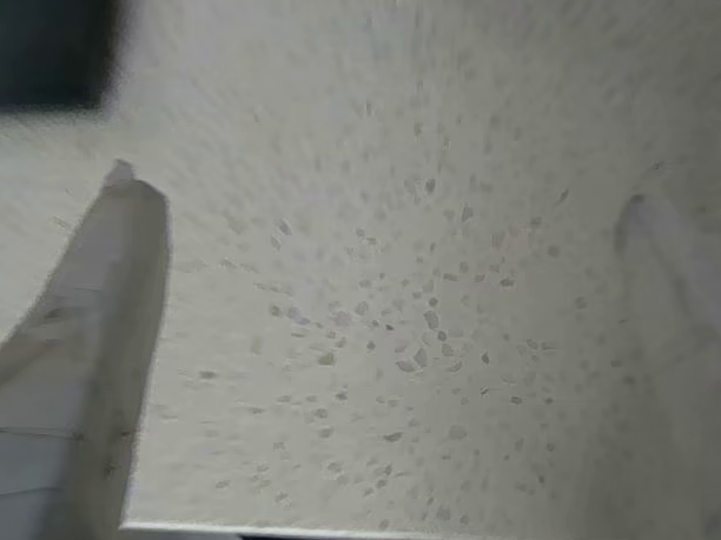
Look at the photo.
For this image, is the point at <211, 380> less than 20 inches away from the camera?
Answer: Yes
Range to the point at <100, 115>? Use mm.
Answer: 220 millimeters
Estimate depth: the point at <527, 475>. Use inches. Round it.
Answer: 8 inches
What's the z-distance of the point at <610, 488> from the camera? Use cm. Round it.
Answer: 22 centimeters
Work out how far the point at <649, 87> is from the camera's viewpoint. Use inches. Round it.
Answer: 8 inches
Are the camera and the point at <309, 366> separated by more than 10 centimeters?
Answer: Yes
